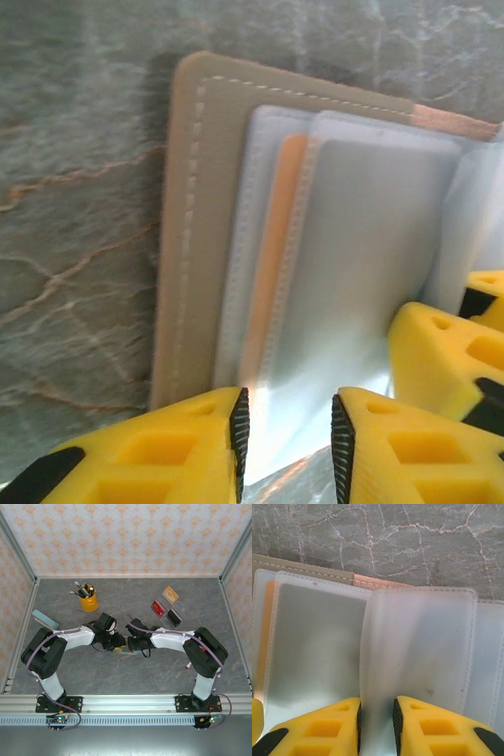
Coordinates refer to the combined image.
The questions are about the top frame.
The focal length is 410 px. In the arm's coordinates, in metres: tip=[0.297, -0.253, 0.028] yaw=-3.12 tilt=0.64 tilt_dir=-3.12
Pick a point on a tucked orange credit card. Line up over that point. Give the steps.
Tucked orange credit card: pixel (281, 231)
Spot straight below the gripper: (268, 383)
Gap right in the image ≈ 0.005 m
Gap up in the image ≈ 0.039 m
Image right, in the arm's axes = (cos(yaw), sin(yaw)) = (cos(-3.12), sin(-3.12)) = (-1.000, -0.022)
Image up, in the arm's axes = (-sin(yaw), cos(yaw)) = (0.022, -1.000)
Move = gap right × image right + gap up × image up = 0.005 × (-1.000, -0.022) + 0.039 × (0.022, -1.000) = (-0.004, -0.039) m
Goal = tip + move = (0.297, -0.253) + (-0.004, -0.039) = (0.293, -0.292) m
Distance to move = √((-0.004)² + (-0.039)²) = 0.039 m
Lined up before moving (within 0.02 m)? 0.039 ≥ 0.02, so no
